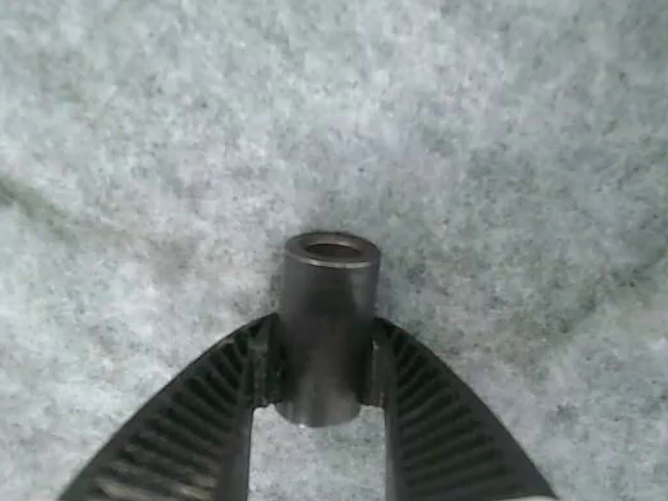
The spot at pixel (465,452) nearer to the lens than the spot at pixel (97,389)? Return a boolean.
true
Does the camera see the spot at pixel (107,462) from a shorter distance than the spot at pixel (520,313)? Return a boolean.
true
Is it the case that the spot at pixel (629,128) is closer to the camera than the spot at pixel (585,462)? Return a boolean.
true
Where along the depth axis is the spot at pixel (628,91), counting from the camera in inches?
Depth: 4 inches.
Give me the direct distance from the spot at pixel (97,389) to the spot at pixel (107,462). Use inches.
Just about 2 inches.
